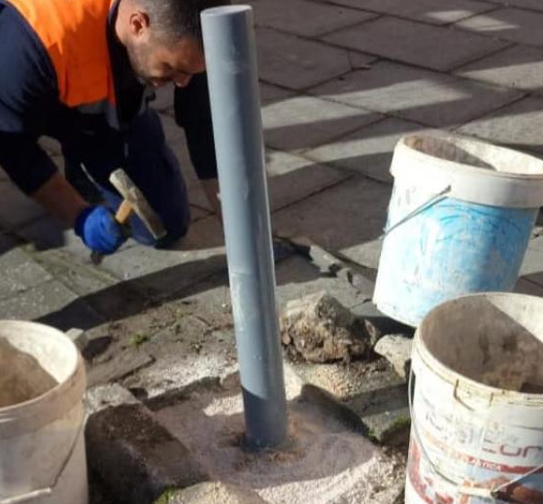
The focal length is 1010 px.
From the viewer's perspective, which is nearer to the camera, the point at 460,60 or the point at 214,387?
the point at 214,387

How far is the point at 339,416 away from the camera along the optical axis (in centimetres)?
278

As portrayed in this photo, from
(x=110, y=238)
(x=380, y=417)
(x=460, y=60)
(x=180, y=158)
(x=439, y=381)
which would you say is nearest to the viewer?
(x=439, y=381)

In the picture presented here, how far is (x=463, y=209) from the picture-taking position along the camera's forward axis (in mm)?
2823

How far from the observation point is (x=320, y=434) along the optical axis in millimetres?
2711

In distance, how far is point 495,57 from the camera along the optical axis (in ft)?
17.3

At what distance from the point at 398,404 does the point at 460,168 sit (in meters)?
0.66

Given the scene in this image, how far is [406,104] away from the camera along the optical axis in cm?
475

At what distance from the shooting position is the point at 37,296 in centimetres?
342

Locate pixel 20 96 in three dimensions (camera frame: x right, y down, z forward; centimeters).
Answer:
(-74, -46, 296)

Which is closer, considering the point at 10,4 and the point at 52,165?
the point at 10,4

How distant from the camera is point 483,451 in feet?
7.06

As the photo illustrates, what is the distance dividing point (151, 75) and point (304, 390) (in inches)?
39.0

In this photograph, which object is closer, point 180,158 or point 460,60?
point 180,158

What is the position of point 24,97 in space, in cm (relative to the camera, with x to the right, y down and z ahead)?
(-73, -46, 297)

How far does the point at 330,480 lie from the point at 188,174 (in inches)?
78.6

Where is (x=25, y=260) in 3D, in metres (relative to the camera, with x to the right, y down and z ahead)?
(-0.89, 0.03, 3.65)

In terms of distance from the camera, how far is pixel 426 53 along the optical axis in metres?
5.36

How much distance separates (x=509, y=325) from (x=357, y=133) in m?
2.15

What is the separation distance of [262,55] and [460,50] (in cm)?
105

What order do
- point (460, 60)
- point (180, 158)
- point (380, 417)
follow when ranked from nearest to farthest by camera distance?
point (380, 417), point (180, 158), point (460, 60)

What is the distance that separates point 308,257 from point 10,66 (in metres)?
1.21

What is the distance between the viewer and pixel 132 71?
3023 mm
